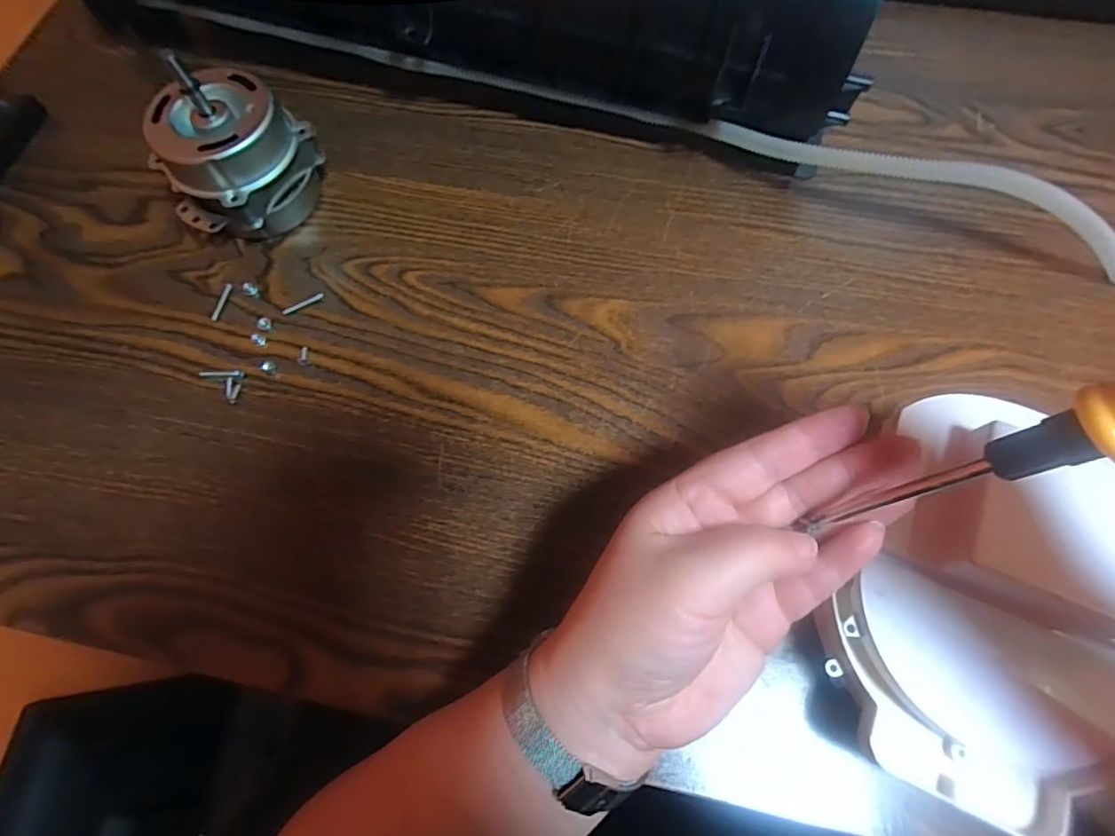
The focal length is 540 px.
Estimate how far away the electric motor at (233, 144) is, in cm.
33.8
